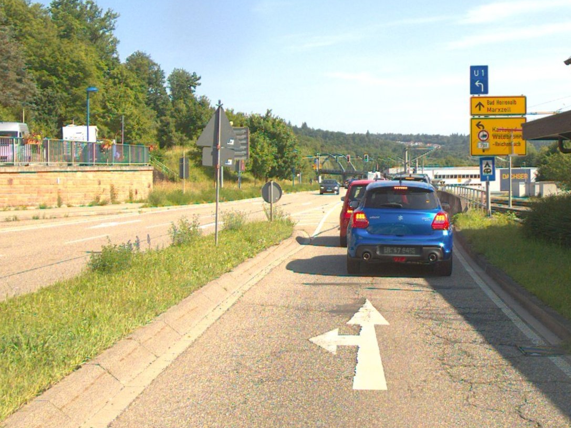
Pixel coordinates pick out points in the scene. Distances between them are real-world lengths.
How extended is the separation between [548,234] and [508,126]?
30.2 ft

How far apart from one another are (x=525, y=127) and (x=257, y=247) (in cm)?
992

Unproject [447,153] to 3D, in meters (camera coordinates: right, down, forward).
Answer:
(5.23, -1.86, 27.00)

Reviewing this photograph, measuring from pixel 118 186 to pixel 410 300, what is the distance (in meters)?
31.9

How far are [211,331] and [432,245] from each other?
228 inches

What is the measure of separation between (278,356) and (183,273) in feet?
13.7

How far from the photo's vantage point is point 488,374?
659cm

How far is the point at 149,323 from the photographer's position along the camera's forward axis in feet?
26.2

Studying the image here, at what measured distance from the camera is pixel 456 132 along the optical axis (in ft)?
88.6

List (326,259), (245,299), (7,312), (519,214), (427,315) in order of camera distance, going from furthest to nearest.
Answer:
(519,214) > (326,259) > (245,299) > (427,315) > (7,312)

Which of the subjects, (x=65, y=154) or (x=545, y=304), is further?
(x=65, y=154)

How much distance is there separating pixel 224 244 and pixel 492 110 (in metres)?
14.1

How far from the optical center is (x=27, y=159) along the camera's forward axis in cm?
3227

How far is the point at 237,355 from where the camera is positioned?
7274 millimetres

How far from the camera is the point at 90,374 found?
5.99 meters

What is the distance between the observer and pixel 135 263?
1215 cm

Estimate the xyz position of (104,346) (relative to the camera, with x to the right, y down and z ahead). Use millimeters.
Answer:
(-1408, 987, 6790)

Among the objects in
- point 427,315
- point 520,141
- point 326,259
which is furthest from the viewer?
point 520,141

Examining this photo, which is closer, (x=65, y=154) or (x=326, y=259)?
(x=326, y=259)

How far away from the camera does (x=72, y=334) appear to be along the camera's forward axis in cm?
682

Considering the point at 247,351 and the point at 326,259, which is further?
the point at 326,259

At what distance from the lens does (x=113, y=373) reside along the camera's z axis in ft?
20.7

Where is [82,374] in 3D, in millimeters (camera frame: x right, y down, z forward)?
(-1371, 1031, 5896)
